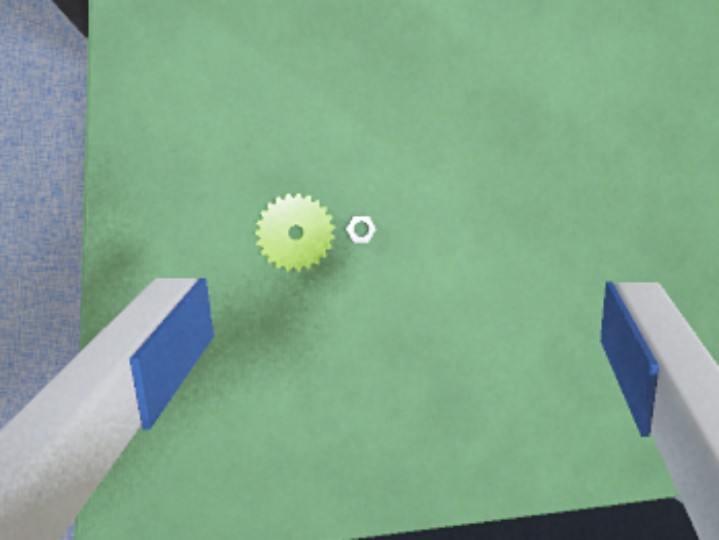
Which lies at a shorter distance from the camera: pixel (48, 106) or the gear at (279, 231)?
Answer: The gear at (279, 231) is in front.
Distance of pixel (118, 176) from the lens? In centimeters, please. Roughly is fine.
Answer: 38 centimeters from the camera.
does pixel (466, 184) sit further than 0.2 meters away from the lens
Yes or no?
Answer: Yes.
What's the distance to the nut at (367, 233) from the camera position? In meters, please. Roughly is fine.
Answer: I'd say 0.41 meters.
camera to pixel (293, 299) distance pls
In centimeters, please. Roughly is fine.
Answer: Maybe 41 centimeters.
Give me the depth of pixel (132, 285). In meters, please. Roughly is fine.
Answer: Approximately 0.39 meters.
